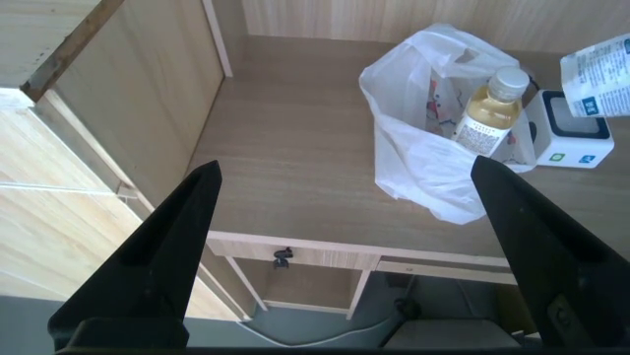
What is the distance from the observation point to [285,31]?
0.687 meters

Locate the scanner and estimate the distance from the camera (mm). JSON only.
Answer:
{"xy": [573, 133], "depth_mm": 475}

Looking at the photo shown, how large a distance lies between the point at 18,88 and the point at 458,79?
60.1cm

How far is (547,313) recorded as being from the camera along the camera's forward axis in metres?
0.088

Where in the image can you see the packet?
[598,73]

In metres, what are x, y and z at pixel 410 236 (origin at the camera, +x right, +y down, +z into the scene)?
(0.132, 0.071, 0.446)

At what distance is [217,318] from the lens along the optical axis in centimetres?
95.3

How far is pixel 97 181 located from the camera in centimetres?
34.3

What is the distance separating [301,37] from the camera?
0.697 m

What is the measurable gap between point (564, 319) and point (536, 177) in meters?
0.510

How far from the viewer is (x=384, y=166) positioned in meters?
0.455

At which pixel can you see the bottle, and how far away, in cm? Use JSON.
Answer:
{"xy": [488, 111], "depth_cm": 39.0}

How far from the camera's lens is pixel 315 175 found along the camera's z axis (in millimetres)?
502

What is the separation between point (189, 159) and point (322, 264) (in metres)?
0.276

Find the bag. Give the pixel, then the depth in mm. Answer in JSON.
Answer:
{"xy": [418, 148], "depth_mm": 422}

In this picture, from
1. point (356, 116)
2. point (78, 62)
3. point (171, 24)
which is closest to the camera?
point (78, 62)

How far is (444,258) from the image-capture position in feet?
1.468

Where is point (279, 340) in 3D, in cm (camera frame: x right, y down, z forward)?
(-10.7, 47.9, 100.5)

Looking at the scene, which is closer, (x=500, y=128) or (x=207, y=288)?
(x=500, y=128)

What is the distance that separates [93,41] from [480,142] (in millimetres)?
442

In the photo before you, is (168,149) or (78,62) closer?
(78,62)
